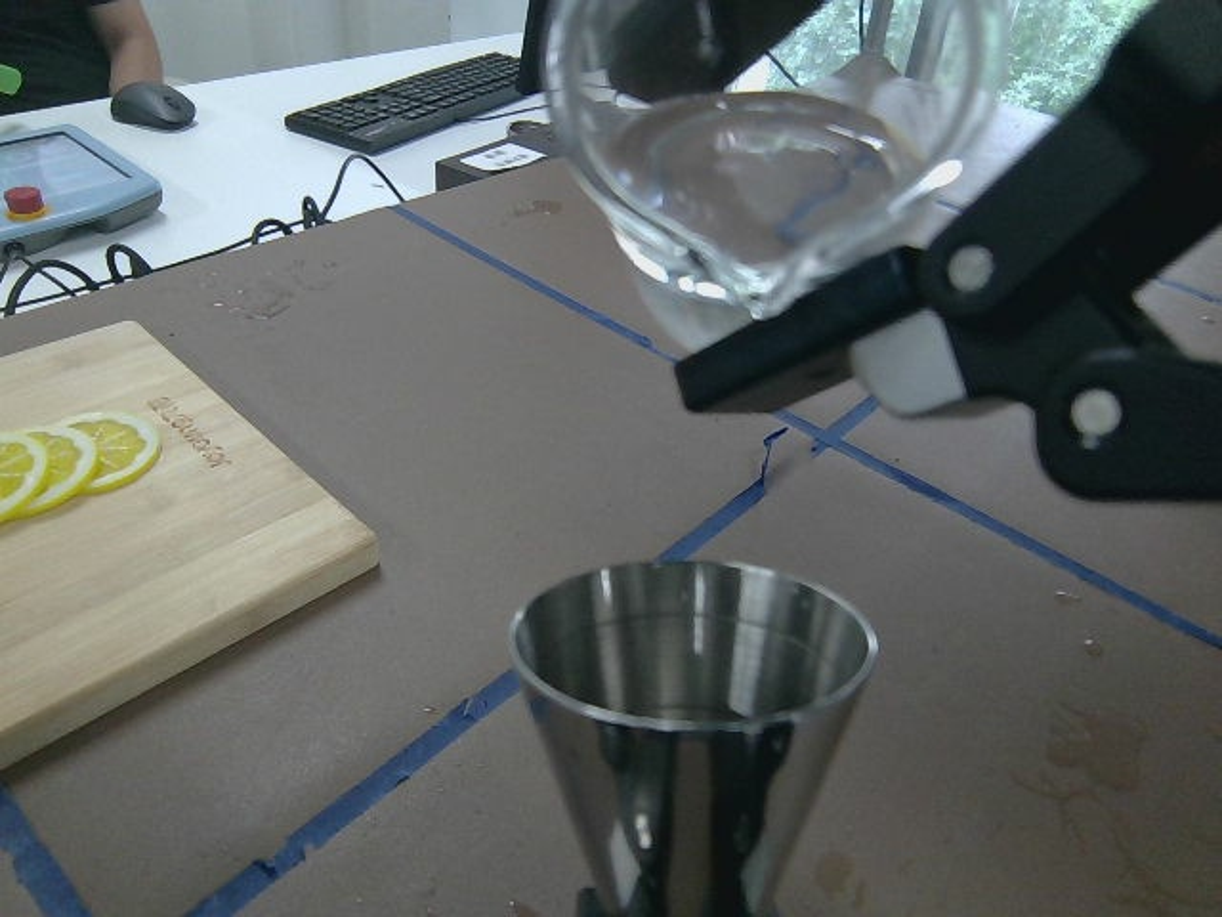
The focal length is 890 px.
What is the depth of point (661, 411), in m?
0.50
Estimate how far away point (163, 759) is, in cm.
30.8
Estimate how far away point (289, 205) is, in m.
0.92
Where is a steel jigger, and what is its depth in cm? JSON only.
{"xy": [692, 736], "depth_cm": 10.8}
